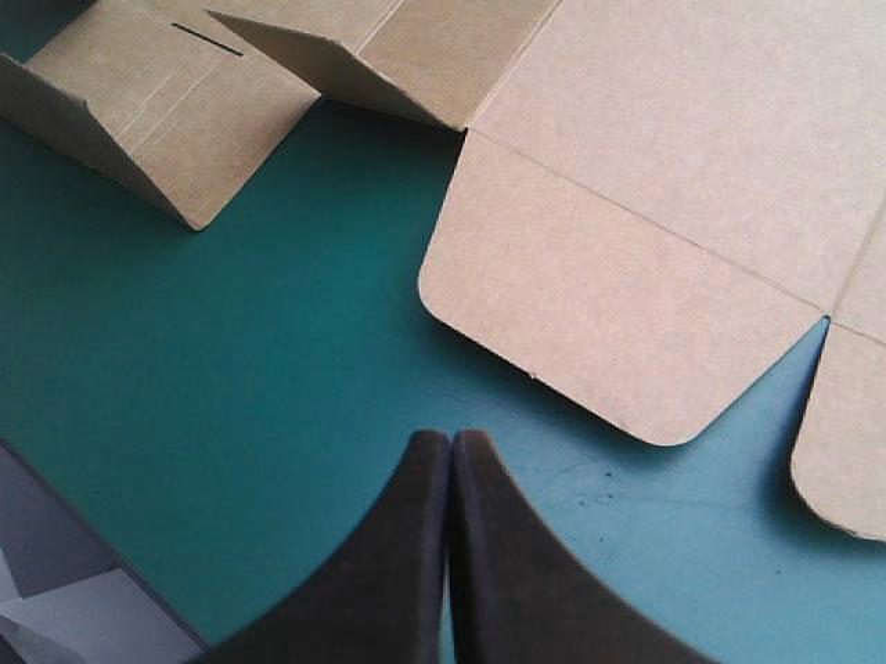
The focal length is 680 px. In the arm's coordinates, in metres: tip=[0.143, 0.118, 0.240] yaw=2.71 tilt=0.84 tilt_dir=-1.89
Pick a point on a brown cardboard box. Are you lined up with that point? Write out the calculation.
Brown cardboard box: at (168, 107)
Where the gripper would land if lowered vertically: (489, 571)
Offset right in the picture ≈ -0.174 m
Offset up in the picture ≈ 0.237 m
Picture right, in the arm's axes = (cos(yaw), sin(yaw)) = (cos(2.71), sin(2.71)) = (-0.908, 0.418)
Picture up, in the arm's axes = (-sin(yaw), cos(yaw)) = (-0.418, -0.908)
Move = offset right * picture right + offset up * picture up = -0.174 * (-0.908, 0.418) + 0.237 * (-0.418, -0.908) = (0.059, -0.288) m
Target = tip + move = (0.143, 0.118) + (0.059, -0.288) = (0.202, -0.170) m
Length of the move = sqrt(0.059^2 + (-0.288)^2) = 0.294 m
Lined up (within 0.02 m)? 0.294 >= 0.02, so no
